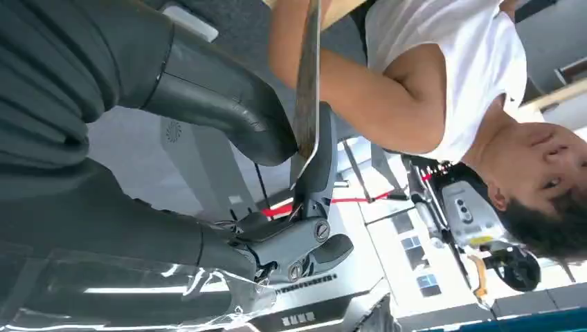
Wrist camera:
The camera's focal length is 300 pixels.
At what distance from the camera does the surface at (428, 37) appear?
(A) 57 centimetres (B) 27 centimetres (C) 39 centimetres
-> (A)
What's the depth of the surface at (372, 118) in this frame?
(A) 53 centimetres (B) 33 centimetres (C) 86 centimetres (D) 140 centimetres
-> (A)
Give me the direct distance from the surface at (441, 133) to the surface at (428, 37).
(A) 19 centimetres (B) 9 centimetres
-> (A)
What's the z-distance of the surface at (476, 238) from the camera?
(A) 147 centimetres (B) 456 centimetres (C) 259 centimetres (D) 802 centimetres
-> (A)
Is the distance from the camera to the surface at (515, 50) smaller than the distance from the camera to the surface at (437, 220)?
(A) No (B) Yes
-> (B)
